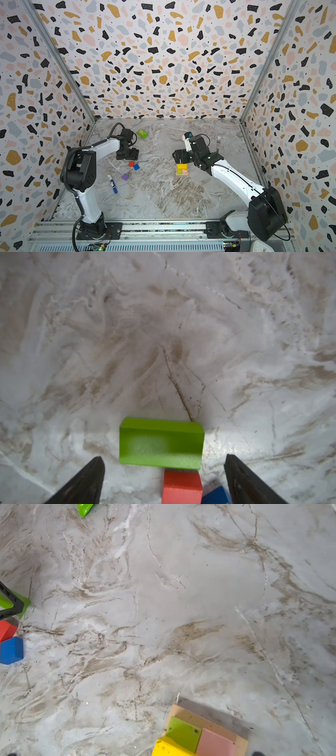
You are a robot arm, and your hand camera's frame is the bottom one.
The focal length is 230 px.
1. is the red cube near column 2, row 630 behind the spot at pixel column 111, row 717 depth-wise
yep
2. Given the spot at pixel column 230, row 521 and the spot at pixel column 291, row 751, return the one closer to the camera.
the spot at pixel column 291, row 751
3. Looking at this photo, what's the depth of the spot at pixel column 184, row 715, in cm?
23.8 cm
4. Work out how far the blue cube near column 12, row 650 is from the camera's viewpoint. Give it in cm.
30.6 cm
